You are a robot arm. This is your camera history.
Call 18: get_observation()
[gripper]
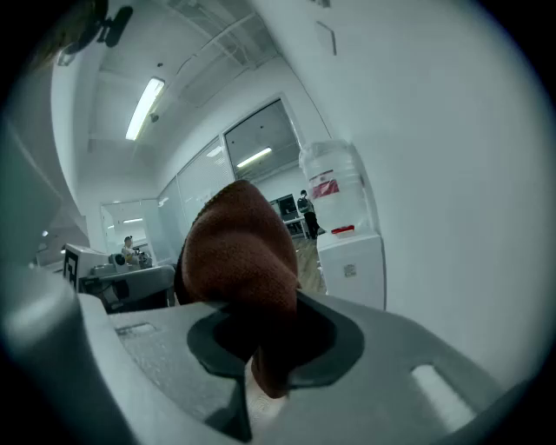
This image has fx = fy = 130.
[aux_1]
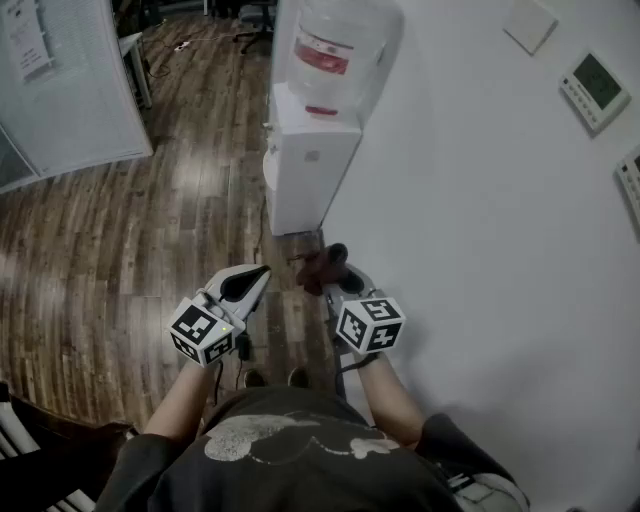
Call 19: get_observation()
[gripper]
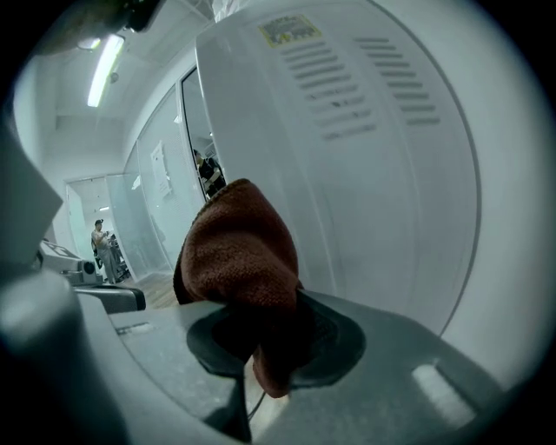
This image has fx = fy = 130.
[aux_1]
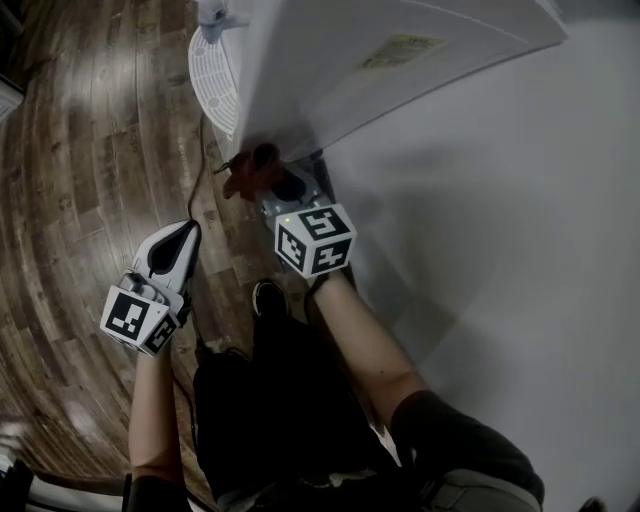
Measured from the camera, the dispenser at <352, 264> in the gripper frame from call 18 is 19.8 in away.
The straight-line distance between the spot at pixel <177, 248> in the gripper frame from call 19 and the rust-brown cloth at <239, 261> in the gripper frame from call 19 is 71.8 in.
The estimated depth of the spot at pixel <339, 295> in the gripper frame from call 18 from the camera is 21.1 in.
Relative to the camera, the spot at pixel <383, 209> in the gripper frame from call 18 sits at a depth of 15.1 in.
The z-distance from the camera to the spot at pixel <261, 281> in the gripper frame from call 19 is 2.8 in.
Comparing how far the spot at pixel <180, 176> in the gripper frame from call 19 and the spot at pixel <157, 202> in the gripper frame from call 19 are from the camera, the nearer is the spot at pixel <180, 176> in the gripper frame from call 19.
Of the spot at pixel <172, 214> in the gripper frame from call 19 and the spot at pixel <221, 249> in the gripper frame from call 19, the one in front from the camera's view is the spot at pixel <221, 249> in the gripper frame from call 19.
